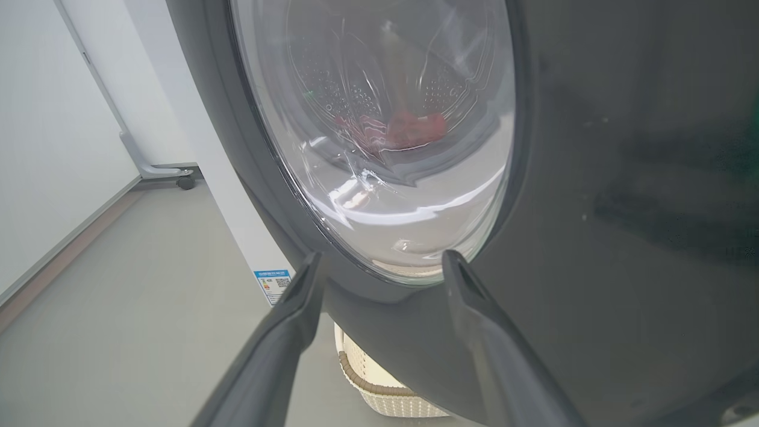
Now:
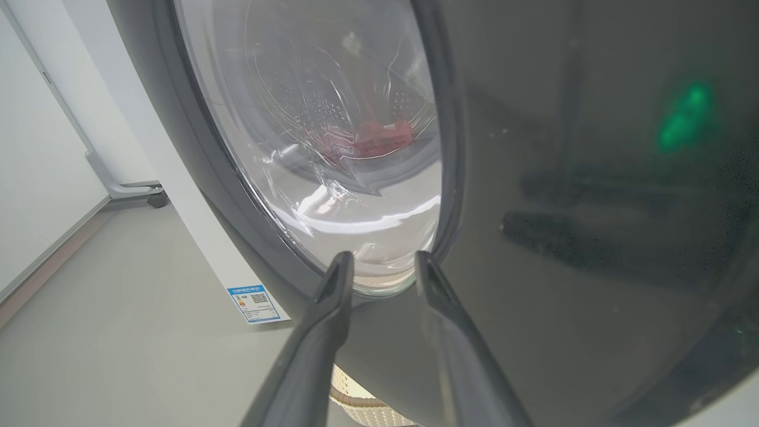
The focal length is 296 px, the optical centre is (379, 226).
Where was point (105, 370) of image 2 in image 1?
[134, 342]
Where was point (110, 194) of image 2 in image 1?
[141, 174]
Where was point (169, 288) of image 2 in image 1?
[196, 268]
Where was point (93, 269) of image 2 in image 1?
[124, 245]
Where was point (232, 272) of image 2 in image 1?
[261, 256]
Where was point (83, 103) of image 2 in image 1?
[119, 84]
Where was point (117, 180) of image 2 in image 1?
[148, 161]
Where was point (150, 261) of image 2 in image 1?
[178, 241]
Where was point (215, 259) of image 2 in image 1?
[245, 242]
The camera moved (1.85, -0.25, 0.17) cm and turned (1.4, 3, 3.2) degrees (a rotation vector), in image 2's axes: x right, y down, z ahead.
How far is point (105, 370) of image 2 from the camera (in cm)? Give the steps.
In image 1: (134, 342)
Lens distortion: too large to triangulate
Depth by eye ~ 54.9 cm
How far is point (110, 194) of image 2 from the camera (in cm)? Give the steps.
In image 1: (141, 174)
Lens distortion: too large to triangulate
Depth by eye ~ 101.9 cm
